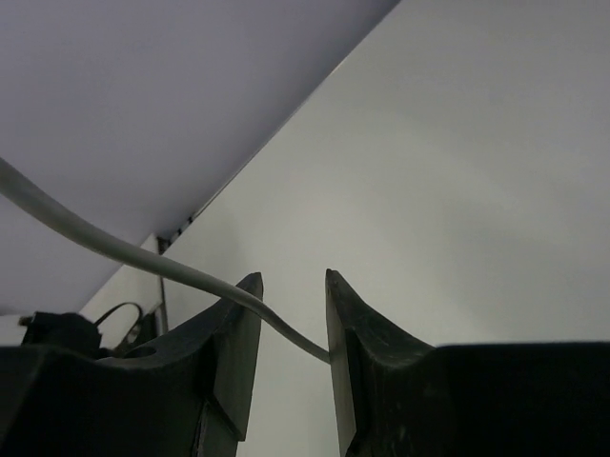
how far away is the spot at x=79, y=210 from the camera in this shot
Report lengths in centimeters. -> 62 cm.
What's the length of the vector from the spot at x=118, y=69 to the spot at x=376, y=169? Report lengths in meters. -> 0.40 m.
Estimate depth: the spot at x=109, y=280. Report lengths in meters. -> 0.72 m.
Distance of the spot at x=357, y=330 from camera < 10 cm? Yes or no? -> Yes.
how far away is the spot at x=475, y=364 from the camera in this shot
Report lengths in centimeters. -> 3 cm.
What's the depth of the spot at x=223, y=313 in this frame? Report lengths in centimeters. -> 10 cm.
